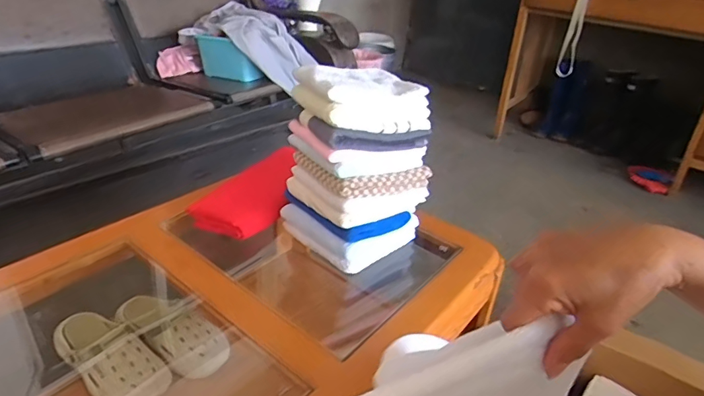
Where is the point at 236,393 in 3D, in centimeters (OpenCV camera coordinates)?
(-22.3, 37.9, 92.9)

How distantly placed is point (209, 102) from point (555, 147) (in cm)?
161.2

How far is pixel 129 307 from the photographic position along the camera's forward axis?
104.0 centimetres

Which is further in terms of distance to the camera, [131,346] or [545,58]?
[545,58]

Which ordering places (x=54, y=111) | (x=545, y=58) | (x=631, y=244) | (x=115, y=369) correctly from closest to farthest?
(x=631, y=244) → (x=115, y=369) → (x=54, y=111) → (x=545, y=58)

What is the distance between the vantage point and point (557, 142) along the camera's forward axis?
7.292 ft

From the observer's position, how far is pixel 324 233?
788 millimetres

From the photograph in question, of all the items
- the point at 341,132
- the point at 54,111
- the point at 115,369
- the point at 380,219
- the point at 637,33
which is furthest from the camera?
the point at 637,33

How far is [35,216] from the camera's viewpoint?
1394 mm

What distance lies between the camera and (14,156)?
110.6cm

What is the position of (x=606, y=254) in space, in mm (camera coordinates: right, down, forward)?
(170, 37, 312)

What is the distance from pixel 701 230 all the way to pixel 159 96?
2.209 meters

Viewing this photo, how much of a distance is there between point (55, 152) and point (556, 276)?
3.992ft

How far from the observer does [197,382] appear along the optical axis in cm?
91.8

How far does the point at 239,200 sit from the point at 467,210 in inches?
50.31

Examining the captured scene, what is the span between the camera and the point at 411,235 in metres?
0.858

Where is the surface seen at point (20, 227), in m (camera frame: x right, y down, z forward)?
(-0.955, 0.083, 1.371)

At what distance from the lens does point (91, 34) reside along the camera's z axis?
5.355 ft

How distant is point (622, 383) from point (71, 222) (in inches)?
60.35

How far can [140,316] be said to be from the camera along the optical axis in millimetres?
1008

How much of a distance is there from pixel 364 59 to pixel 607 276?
230.0cm

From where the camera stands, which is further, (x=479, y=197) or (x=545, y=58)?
(x=545, y=58)

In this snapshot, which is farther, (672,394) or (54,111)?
(54,111)
